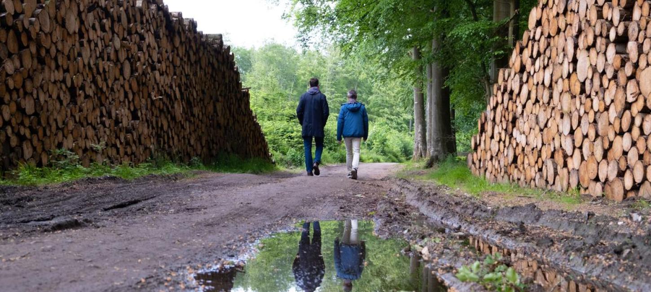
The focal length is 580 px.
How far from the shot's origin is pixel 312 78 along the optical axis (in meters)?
12.5

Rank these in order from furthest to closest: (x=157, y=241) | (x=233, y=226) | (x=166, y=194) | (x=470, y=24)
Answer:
(x=470, y=24) > (x=166, y=194) > (x=233, y=226) > (x=157, y=241)

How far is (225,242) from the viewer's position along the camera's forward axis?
4.31 m

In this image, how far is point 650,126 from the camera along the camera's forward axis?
18.5ft

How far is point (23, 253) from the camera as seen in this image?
3490 mm

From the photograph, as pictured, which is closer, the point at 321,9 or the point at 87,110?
the point at 87,110

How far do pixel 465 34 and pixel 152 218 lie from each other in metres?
7.29

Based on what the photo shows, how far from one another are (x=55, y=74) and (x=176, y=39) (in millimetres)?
4487

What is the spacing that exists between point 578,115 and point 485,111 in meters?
3.55

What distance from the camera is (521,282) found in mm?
3205

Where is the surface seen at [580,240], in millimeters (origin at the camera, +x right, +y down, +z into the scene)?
(1872, 690, 4223)

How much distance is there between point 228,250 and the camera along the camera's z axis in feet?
13.4

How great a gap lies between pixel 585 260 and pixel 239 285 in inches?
86.6

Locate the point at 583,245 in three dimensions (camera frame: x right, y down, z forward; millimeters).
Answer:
(1799, 692, 4008)

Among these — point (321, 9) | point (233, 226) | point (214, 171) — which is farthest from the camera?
point (321, 9)

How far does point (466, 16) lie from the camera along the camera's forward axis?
1365 centimetres

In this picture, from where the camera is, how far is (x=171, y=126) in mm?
12219

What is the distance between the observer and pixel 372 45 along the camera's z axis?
16438 mm

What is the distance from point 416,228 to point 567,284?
6.42 feet

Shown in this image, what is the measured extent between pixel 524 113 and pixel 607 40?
2.44 m

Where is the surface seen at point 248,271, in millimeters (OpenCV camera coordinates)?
(-480, 785, 3613)

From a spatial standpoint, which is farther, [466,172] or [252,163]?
[252,163]

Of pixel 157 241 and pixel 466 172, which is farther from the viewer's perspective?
pixel 466 172
